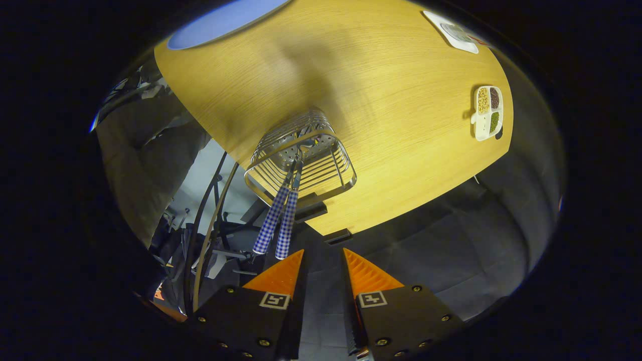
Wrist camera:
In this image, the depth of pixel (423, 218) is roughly 0.512 metres.
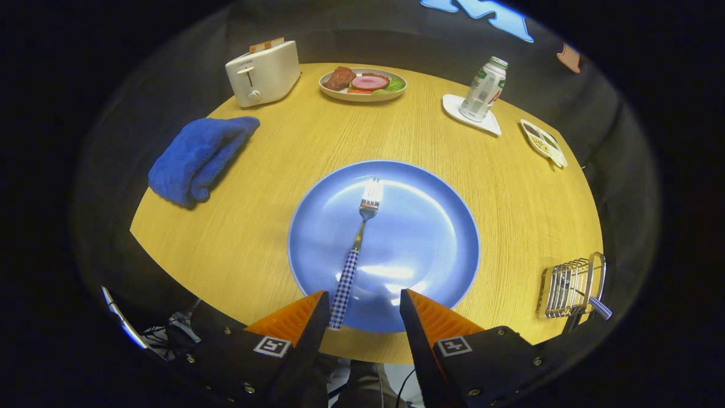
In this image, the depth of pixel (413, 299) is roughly 0.118 metres.
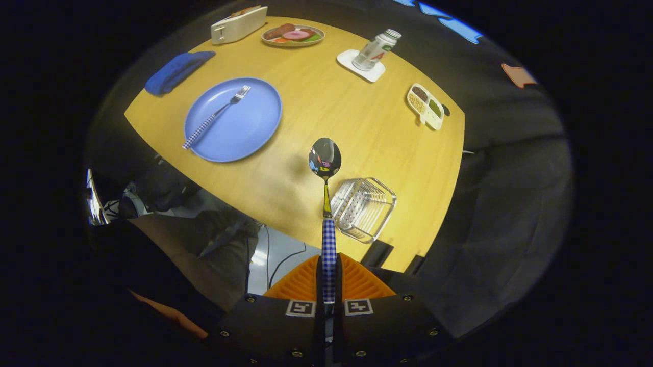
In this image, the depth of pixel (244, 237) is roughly 0.546 metres.
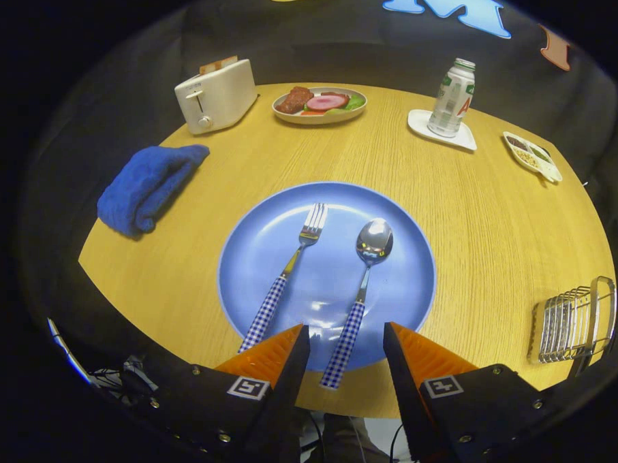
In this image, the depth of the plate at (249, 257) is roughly 0.217 metres.
